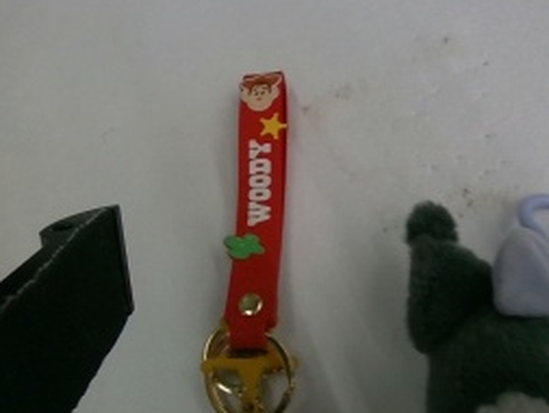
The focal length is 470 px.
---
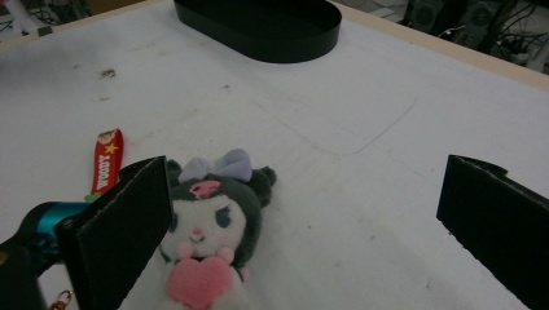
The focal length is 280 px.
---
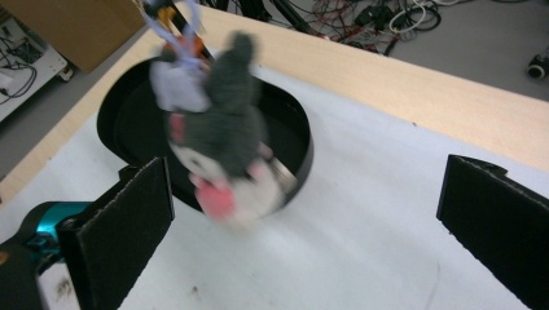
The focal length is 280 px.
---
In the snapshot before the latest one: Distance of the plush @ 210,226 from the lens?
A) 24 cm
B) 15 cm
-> B
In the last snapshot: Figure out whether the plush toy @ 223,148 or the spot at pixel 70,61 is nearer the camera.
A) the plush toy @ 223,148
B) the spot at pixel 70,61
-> A
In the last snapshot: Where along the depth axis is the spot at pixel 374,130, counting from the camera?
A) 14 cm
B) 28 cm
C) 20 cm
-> B
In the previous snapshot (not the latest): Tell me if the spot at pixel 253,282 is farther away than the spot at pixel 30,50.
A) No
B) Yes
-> A
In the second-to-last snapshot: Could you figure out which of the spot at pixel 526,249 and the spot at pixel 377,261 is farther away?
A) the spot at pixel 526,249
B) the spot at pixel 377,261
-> B
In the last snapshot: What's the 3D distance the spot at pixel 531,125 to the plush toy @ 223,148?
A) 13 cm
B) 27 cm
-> B
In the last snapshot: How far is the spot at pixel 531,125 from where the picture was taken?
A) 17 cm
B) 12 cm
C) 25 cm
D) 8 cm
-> C
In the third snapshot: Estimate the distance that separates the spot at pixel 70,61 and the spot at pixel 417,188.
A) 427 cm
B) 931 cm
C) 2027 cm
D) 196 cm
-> D
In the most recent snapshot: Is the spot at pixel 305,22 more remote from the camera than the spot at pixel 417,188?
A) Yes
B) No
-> A
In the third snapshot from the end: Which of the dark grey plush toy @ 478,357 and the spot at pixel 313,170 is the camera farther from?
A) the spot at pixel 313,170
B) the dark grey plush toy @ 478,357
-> A
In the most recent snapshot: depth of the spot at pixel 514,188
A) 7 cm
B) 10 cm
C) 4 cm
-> A
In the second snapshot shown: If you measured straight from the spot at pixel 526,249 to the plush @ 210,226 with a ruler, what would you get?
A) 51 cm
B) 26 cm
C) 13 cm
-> C
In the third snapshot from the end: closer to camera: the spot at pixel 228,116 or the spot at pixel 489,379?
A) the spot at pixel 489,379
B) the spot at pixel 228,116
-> A
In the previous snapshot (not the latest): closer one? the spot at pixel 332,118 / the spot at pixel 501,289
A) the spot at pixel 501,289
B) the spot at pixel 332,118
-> A
